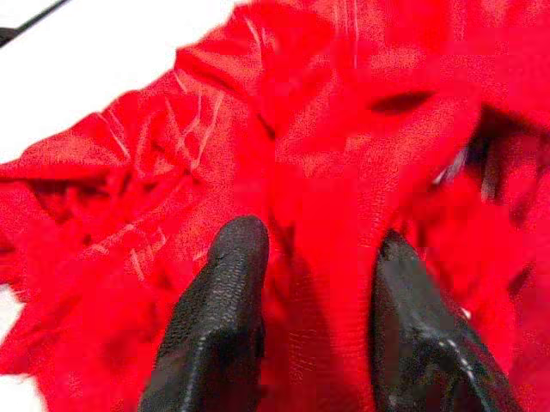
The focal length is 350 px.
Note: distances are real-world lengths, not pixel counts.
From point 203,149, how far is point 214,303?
0.358ft

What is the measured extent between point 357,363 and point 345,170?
0.047m

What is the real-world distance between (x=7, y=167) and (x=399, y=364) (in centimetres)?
18.1

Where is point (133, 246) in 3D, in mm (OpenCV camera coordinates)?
(-62, 16, 149)

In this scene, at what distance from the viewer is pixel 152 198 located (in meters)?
0.157

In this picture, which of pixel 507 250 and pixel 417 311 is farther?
pixel 507 250

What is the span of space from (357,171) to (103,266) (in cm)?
11.8

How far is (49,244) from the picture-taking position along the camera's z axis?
0.149 m

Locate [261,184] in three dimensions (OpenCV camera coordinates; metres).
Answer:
(-0.007, -0.011, 0.152)

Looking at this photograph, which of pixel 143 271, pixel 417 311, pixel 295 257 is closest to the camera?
pixel 417 311

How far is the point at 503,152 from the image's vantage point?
4.88 inches

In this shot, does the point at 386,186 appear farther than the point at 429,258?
No

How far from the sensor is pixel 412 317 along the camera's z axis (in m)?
0.060

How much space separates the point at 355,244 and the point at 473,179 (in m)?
0.080

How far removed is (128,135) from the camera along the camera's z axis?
0.175m

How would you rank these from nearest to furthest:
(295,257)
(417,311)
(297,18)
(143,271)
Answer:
(417,311)
(295,257)
(143,271)
(297,18)

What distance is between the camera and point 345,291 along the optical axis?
7.2 cm

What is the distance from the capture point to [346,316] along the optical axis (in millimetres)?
71

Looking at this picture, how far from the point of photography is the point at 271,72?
0.190 m

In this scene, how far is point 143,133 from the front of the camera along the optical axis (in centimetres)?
17.4

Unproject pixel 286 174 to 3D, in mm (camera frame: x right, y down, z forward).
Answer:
(4, -14, 140)

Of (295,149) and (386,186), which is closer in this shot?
(386,186)

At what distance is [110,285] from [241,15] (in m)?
0.184
